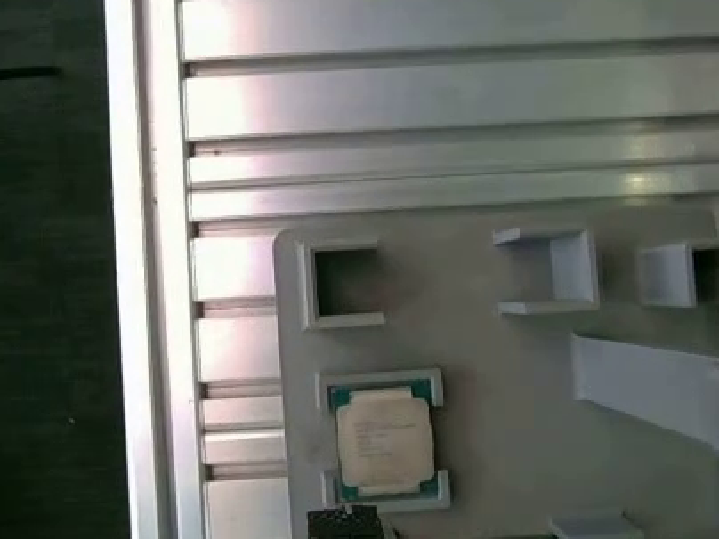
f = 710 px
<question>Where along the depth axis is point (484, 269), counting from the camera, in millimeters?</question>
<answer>roughly 350 millimeters</answer>
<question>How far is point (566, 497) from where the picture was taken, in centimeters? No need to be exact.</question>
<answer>roughly 35 centimeters</answer>
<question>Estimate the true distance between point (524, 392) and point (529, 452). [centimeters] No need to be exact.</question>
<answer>roughly 3 centimeters</answer>
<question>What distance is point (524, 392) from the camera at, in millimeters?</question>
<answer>roughly 350 millimeters</answer>
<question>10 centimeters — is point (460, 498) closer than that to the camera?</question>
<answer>nope</answer>
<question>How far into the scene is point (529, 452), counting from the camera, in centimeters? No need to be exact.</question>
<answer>roughly 35 centimeters</answer>
